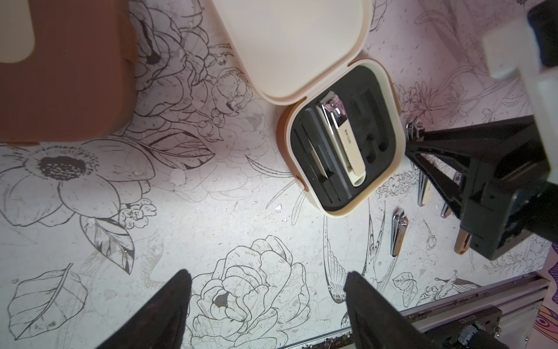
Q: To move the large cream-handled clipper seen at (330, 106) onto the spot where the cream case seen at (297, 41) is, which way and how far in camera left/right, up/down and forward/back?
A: Left: 27 mm, up: 46 mm, back: 3 mm
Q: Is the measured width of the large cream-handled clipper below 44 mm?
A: Yes
